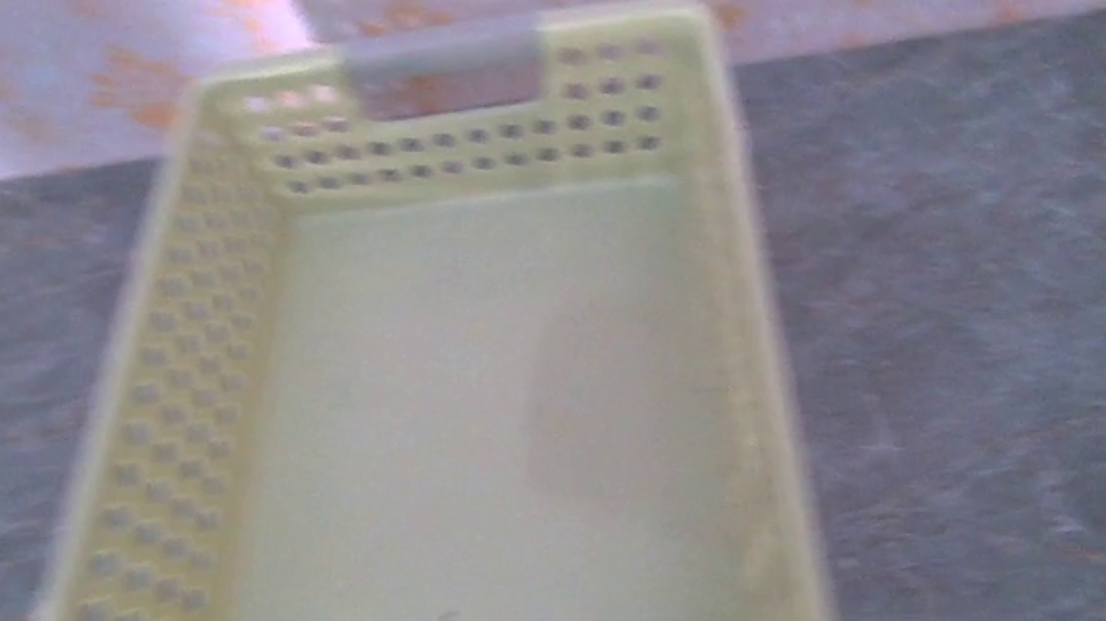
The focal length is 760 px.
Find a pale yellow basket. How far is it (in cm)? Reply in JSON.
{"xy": [182, 437], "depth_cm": 27.4}
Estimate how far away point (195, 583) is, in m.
0.273
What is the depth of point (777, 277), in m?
0.317
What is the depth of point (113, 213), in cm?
40.5
